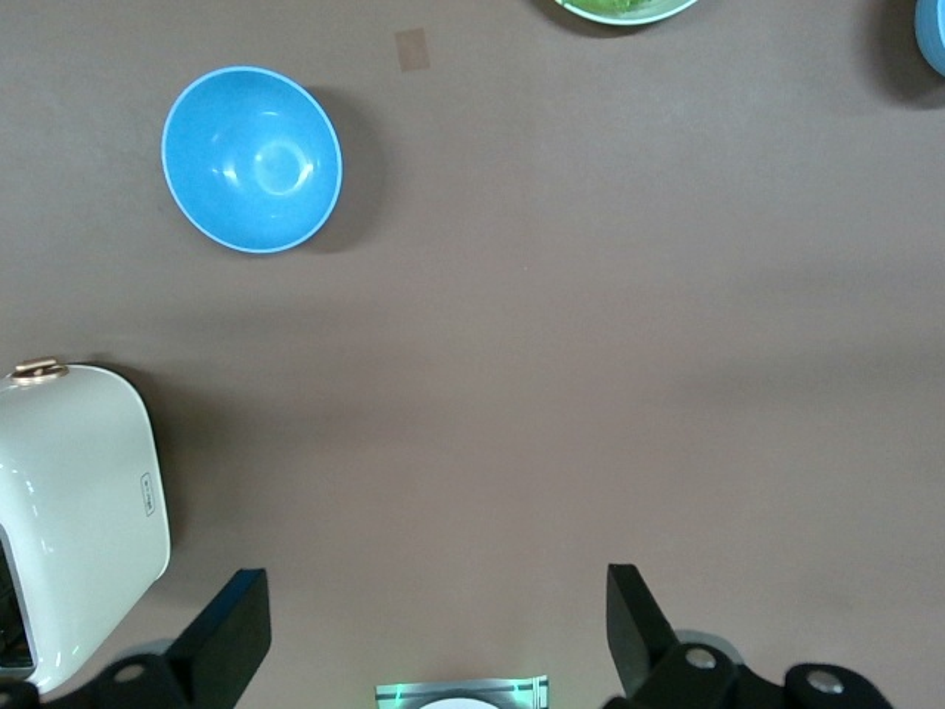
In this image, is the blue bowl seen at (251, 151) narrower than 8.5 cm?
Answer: nope
